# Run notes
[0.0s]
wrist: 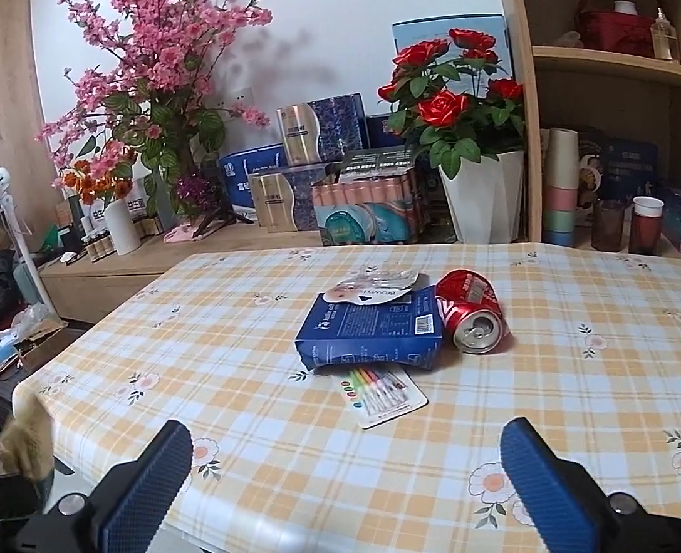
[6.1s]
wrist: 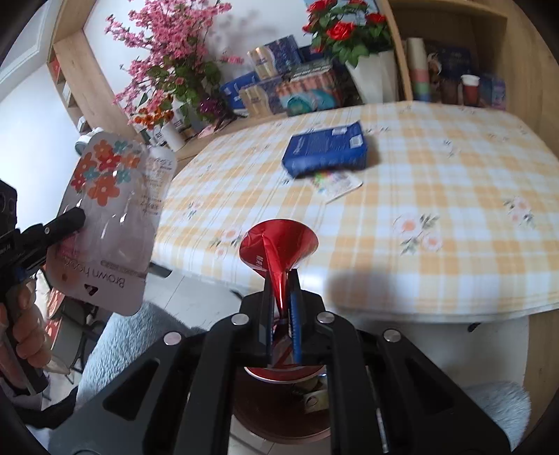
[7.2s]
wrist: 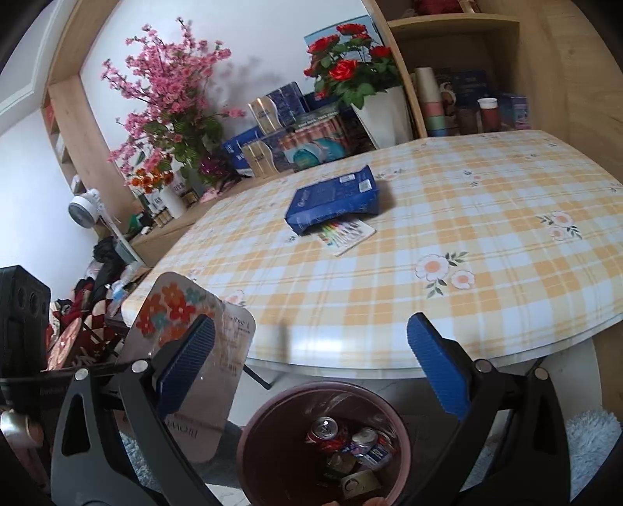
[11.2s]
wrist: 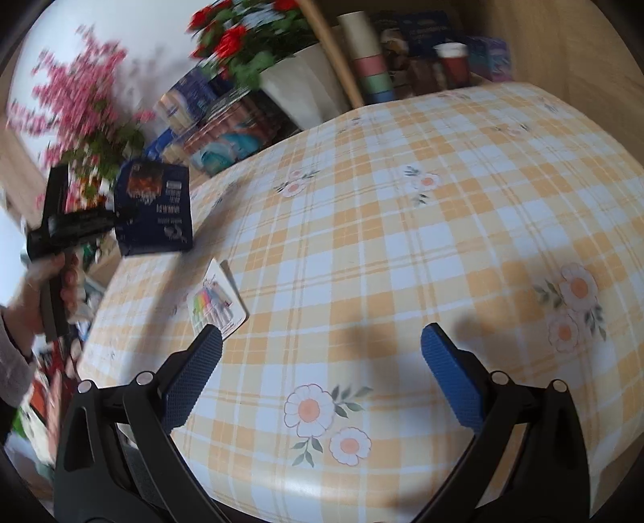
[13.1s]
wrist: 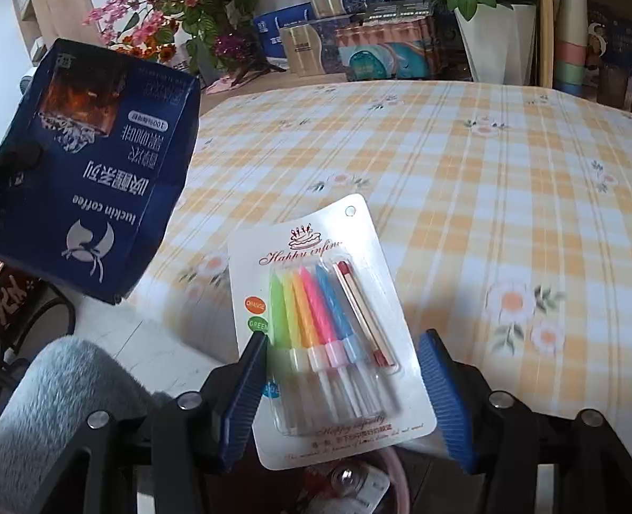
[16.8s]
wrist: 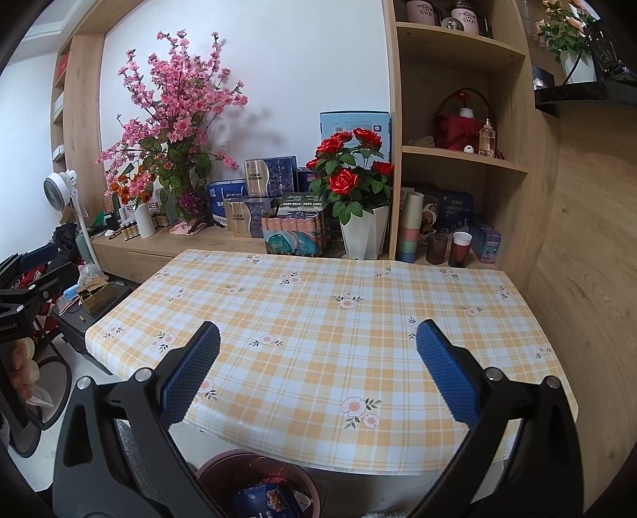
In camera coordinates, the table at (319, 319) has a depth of 0.531 m.
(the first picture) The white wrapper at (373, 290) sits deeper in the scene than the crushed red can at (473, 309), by 0.107 m.
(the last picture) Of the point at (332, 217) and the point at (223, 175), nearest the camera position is the point at (332, 217).
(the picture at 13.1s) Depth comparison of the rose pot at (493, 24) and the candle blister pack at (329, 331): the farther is the rose pot.
